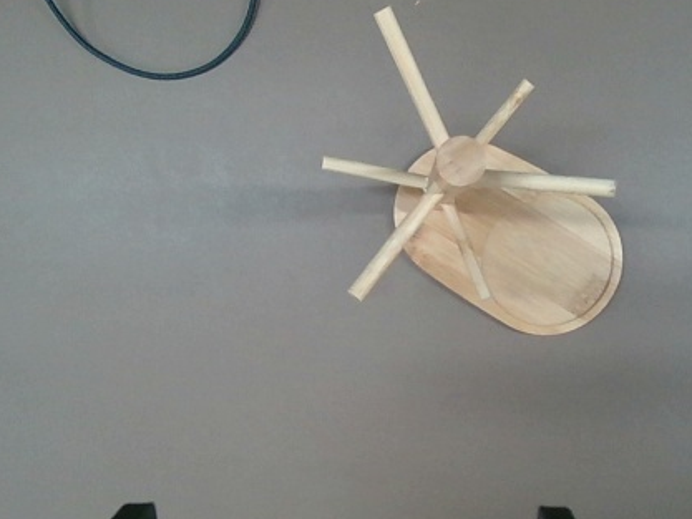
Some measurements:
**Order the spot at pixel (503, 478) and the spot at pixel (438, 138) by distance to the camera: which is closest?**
It looks like the spot at pixel (438, 138) is nearer.

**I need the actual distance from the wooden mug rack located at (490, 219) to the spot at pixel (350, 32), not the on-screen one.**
About 8.4 inches apart.

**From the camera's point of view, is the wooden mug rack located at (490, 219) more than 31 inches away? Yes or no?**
No

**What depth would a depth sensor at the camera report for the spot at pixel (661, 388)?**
22.9 inches, roughly.

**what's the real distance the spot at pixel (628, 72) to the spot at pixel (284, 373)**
Close to 16.6 inches.

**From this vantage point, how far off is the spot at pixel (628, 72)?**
22.7 inches or so.

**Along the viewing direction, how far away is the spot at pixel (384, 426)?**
Looks like 23.9 inches.

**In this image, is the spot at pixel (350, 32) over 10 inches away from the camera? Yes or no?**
Yes

